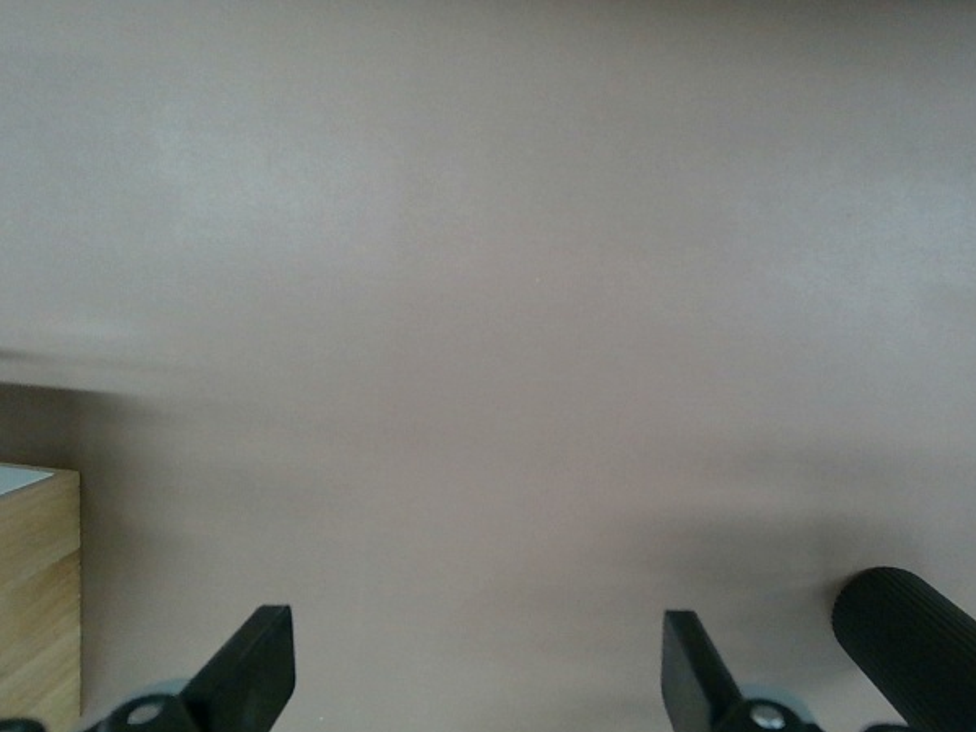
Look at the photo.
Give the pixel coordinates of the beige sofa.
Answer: I can't answer that: there isn't a beige sofa in the photo.
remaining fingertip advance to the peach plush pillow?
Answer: I don't see any peach plush pillow in this image.
